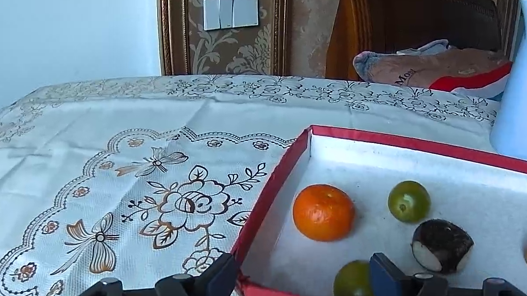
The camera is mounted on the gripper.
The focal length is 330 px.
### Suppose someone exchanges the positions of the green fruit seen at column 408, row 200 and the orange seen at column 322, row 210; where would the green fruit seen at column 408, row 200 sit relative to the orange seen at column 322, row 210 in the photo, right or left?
left

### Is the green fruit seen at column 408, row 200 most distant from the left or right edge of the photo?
left

